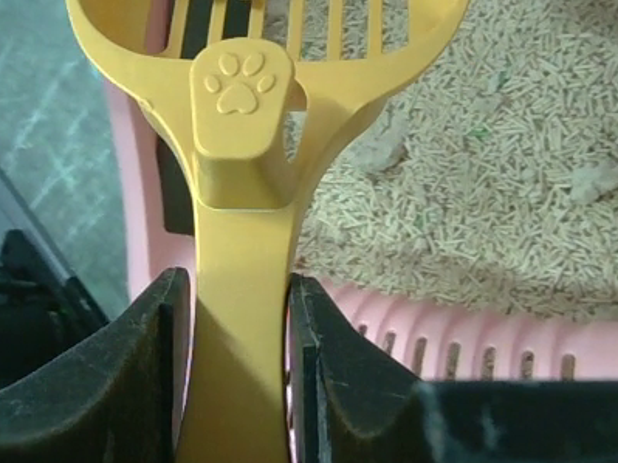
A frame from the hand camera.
Can you tell how far the scoop located at 237,147 is from the camera, in cm? Leave out the unit.
12.1
Which has more distance from the camera: the surface at 92,356 or the surface at 451,129?
surface at 451,129
what's the real distance the scoop located at 237,147 to the surface at 116,118
Use cm. Leave out the unit.
17.8
